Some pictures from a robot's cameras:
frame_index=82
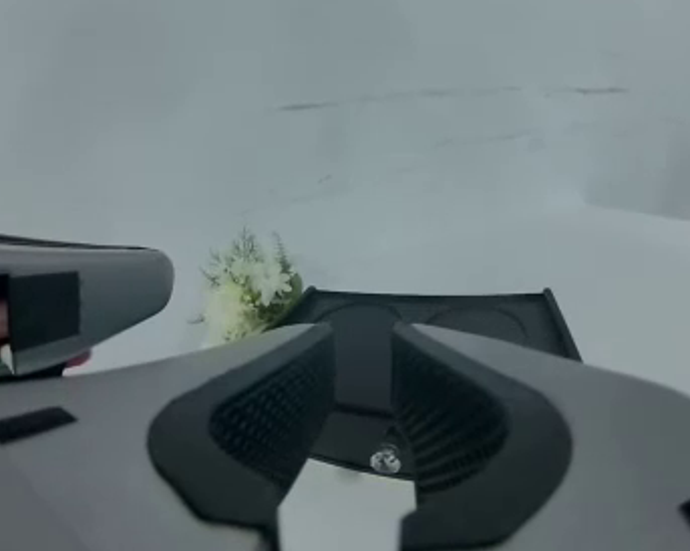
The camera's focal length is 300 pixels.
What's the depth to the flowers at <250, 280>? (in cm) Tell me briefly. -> Roughly 36.8 centimeters.
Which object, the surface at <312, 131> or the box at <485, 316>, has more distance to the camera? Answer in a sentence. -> The surface at <312, 131> is the more distant one.
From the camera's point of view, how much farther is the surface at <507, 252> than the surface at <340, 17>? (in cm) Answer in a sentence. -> That's about 12.0 centimeters.
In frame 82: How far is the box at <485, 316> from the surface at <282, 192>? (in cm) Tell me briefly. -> roughly 35.8 centimeters
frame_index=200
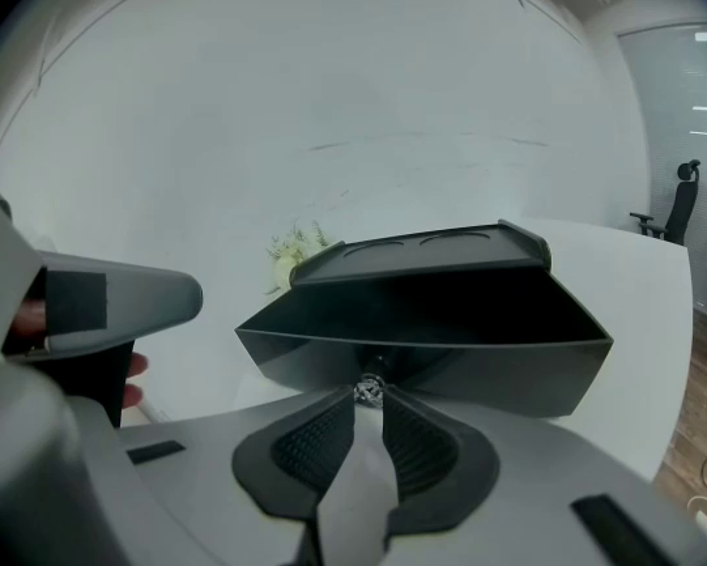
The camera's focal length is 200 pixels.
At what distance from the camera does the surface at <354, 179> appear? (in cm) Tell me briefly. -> Somewhere near 46.3 centimeters.
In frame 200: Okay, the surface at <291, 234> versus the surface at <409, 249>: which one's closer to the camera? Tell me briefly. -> Looks like the surface at <409, 249>.
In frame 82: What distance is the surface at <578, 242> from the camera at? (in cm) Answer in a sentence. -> The depth is 47.7 centimeters.
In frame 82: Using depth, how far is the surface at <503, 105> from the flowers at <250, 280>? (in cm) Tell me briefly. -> Roughly 57.0 centimeters.
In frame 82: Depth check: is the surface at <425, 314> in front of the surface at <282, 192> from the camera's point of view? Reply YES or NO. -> YES
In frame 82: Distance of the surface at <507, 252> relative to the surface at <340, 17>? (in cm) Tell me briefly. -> Estimated: 50.3 centimeters.
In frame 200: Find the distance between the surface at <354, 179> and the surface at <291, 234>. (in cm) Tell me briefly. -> Approximately 20.6 centimeters.
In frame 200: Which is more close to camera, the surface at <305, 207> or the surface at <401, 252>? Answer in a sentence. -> I'd say the surface at <401, 252>.
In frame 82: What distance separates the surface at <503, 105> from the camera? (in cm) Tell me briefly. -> Somewhere near 50.1 centimeters.
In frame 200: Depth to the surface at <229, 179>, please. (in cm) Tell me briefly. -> Around 40.2 centimeters.
